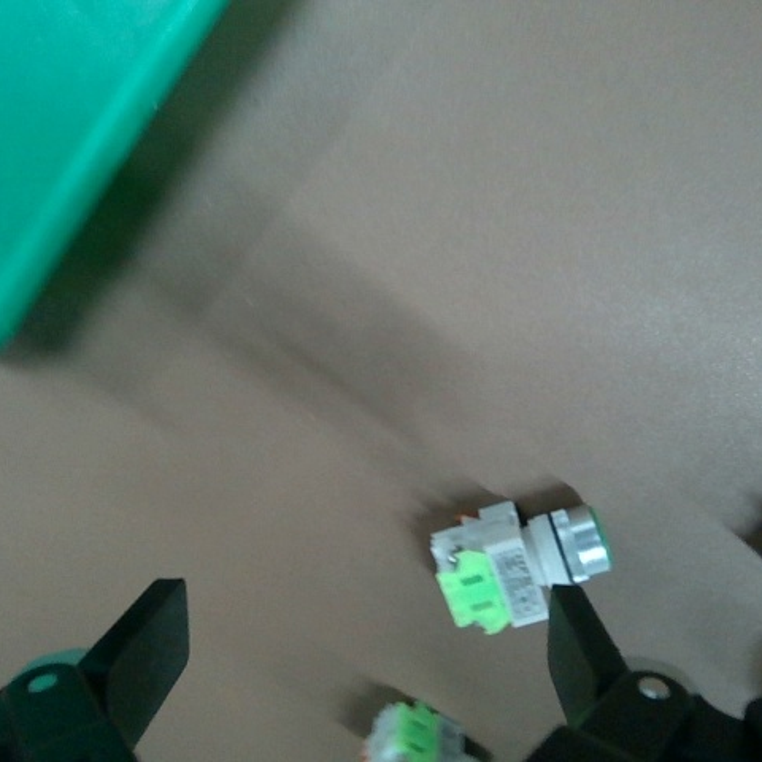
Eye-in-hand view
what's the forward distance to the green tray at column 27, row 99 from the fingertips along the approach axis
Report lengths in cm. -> about 5.9 centimeters
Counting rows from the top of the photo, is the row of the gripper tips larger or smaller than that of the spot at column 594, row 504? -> larger
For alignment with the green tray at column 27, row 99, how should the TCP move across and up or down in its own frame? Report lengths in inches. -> left by 4.8 inches, up by 6.2 inches
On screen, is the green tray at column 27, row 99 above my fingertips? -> yes
